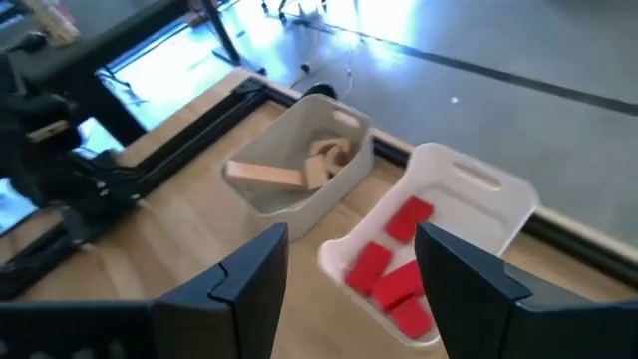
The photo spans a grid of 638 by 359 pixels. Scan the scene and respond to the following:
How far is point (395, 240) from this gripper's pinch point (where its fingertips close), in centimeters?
31.3

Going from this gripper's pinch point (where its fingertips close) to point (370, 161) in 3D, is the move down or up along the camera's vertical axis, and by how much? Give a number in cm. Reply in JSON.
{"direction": "up", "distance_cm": 4.7}

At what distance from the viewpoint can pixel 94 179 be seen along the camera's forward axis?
52.9cm

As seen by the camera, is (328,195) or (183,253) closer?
(328,195)

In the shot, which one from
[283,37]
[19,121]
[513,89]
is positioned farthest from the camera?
[283,37]

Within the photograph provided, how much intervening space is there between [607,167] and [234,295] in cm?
178.5

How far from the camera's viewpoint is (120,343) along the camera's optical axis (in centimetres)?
3.6

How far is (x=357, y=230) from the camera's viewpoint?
14.75 inches

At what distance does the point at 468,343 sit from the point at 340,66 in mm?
2500

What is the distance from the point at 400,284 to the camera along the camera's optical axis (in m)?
0.348

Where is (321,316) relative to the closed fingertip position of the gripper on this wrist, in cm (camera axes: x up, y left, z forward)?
(-14.0, 1.5, 26.9)

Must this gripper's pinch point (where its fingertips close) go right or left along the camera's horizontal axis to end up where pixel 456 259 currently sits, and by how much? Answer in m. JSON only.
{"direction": "right", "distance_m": 0.022}

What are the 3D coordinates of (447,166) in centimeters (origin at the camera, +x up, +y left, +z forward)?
(1.8, -15.2, 40.4)

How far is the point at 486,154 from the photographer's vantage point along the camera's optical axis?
1578 millimetres

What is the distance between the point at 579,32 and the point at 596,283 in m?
2.349

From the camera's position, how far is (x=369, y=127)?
0.454m

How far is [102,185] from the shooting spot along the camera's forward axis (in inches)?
21.65

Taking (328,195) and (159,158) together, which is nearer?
(328,195)

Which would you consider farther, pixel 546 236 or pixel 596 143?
pixel 596 143

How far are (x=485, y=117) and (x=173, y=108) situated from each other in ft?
7.312

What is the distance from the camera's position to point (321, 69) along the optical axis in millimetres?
2441

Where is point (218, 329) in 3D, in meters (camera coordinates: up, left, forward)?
(-0.024, 0.017, 0.052)

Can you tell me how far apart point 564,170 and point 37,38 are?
6.243 ft

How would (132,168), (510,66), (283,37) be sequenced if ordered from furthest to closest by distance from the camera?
1. (283,37)
2. (510,66)
3. (132,168)

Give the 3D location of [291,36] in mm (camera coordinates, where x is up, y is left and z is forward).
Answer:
(1296, 306, 2898)

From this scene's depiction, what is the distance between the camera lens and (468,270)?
7.4 centimetres

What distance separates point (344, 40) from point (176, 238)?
8.162 feet
